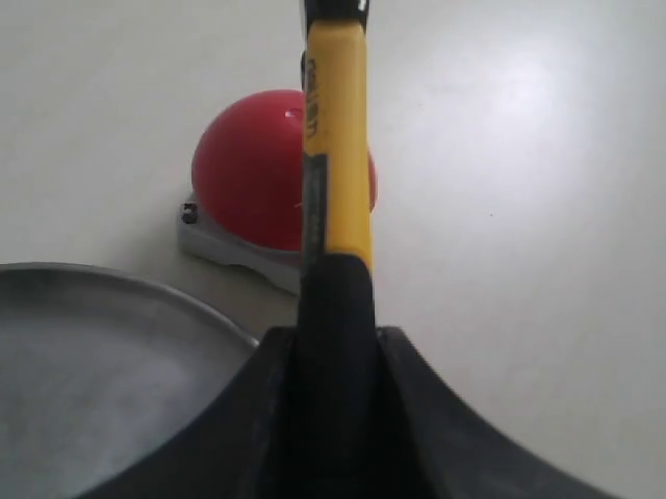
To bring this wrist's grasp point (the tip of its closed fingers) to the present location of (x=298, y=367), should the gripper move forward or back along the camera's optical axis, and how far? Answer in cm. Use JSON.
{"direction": "back", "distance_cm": 2.5}

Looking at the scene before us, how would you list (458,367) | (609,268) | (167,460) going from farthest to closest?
(609,268) > (458,367) > (167,460)

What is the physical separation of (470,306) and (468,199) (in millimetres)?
75

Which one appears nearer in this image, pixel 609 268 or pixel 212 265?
pixel 212 265

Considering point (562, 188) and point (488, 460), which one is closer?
point (488, 460)

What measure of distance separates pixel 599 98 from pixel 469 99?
11.4cm

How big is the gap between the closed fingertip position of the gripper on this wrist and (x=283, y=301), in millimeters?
143

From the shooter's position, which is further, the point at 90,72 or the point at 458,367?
the point at 90,72

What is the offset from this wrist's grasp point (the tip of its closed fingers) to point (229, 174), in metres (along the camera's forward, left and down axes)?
(0.109, 0.047, -0.055)

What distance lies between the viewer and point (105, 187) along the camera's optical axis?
27.7cm

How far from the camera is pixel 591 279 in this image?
0.307 metres

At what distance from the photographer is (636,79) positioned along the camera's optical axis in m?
0.431

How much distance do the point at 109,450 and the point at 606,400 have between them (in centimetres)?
23.8

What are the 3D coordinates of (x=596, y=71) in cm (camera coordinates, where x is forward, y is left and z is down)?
(42.6, -21.8, -12.8)

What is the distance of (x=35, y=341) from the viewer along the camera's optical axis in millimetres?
225

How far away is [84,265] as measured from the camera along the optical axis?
236 millimetres

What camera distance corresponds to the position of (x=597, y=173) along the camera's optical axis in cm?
35.9

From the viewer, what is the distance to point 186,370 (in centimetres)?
22.8

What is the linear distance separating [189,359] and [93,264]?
70mm

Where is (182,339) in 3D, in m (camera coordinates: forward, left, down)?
(0.233, 0.067, 0.051)

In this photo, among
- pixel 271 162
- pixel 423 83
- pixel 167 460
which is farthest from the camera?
pixel 423 83

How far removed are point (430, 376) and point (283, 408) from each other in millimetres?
24

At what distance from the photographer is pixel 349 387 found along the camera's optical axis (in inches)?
3.47

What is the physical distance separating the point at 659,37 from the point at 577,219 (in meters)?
0.265

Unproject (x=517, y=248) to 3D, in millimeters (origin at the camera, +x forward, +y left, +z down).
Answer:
(309, -112, 14)

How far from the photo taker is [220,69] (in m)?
0.342

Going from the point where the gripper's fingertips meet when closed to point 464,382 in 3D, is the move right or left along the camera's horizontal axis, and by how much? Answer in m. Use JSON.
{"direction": "right", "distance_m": 0.065}
